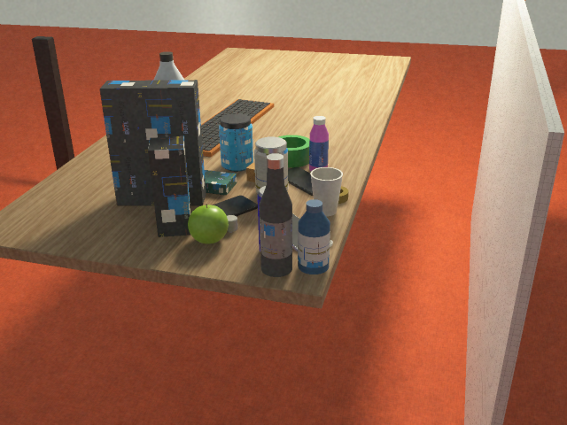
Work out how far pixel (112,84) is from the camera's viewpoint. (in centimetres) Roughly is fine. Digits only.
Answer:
135
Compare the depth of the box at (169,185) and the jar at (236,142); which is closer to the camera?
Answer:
box
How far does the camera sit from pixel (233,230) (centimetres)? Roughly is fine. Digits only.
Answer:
134
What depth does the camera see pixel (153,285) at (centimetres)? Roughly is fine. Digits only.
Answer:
238
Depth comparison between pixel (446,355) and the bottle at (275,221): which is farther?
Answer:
pixel (446,355)
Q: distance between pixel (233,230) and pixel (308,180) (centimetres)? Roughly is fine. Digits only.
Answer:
29
